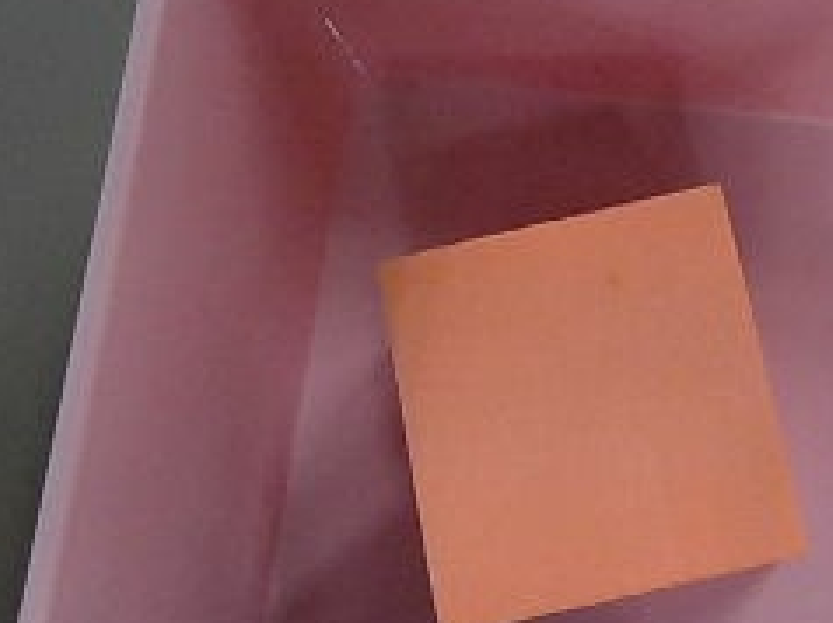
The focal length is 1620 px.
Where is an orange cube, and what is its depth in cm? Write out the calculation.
Pixel: (600, 456)
Edge pixels: (543, 226), (625, 592)
Span in pixels = √((625 - 543)² + (592 - 226)²) = 375 px
True span ≈ 6.2 cm
Distance = focal length · true span / span in pixels = 1620 · 6.2 / 375 = 26.8 cm
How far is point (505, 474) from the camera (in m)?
0.271
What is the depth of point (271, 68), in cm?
30.1
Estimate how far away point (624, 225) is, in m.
0.279
